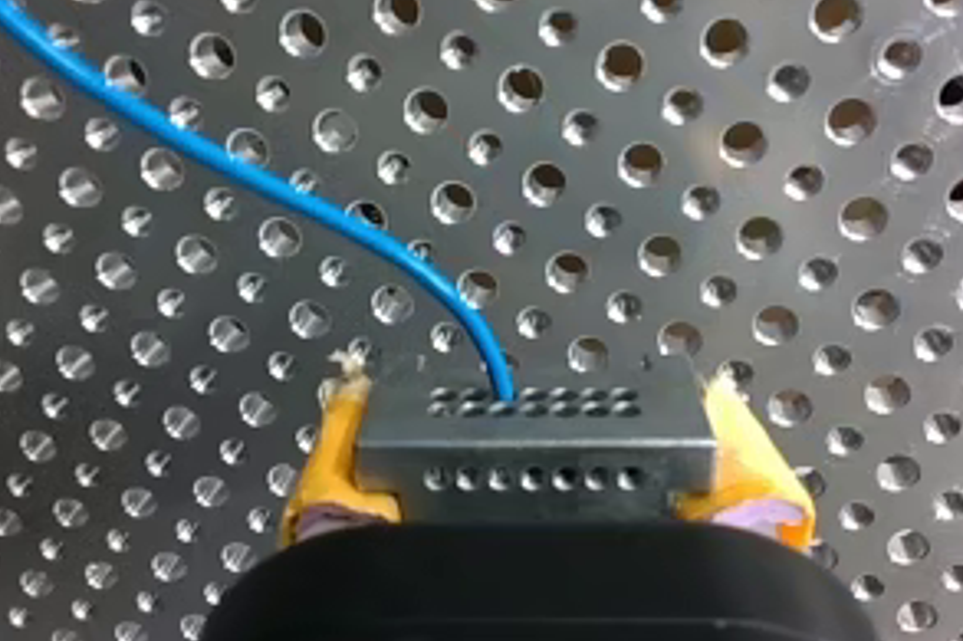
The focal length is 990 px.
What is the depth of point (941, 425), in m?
0.215
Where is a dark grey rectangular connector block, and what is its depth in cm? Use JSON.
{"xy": [573, 455], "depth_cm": 10.9}
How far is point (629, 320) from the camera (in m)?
0.213
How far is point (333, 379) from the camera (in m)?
0.228
